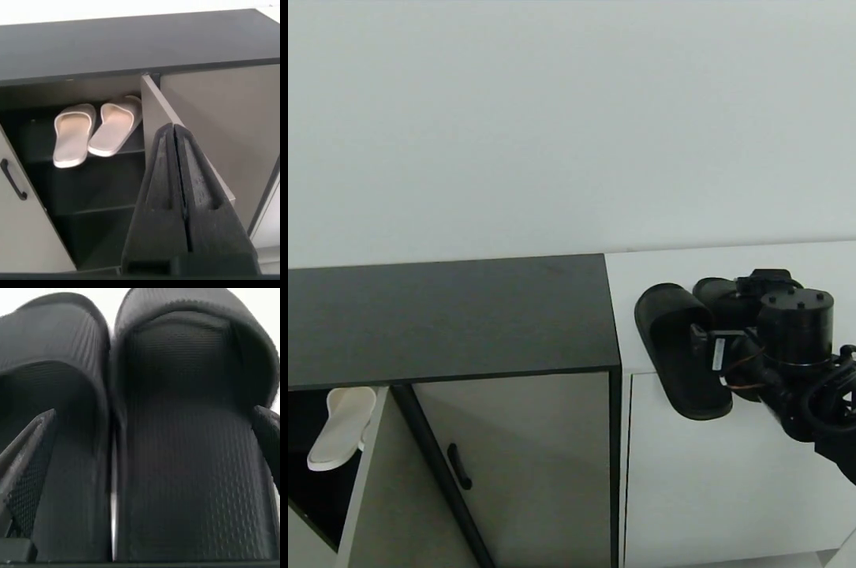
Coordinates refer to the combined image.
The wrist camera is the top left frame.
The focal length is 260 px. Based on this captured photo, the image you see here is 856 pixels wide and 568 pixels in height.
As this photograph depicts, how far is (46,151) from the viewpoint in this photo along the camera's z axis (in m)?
0.491

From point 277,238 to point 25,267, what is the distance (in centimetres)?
68.3

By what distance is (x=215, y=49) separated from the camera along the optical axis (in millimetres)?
352

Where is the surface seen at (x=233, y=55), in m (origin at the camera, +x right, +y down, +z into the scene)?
(0.123, -0.112, 0.333)

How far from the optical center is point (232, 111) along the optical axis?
37.3 cm

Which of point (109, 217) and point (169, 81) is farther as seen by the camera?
point (109, 217)

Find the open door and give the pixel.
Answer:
(153,93)

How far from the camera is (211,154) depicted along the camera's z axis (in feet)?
1.422

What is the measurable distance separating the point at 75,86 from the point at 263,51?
1.365ft

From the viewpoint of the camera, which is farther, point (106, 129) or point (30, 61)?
point (106, 129)

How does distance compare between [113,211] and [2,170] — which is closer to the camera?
[2,170]

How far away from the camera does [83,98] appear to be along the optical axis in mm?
623

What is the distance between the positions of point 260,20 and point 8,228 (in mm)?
630

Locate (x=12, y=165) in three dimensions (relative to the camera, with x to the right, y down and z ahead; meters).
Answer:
(-0.203, 0.040, 0.414)

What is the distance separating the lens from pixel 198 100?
14.02 inches

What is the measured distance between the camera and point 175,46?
363 mm

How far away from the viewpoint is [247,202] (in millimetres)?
552

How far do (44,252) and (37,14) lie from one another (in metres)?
0.515

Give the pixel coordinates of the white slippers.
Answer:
[98, 134]
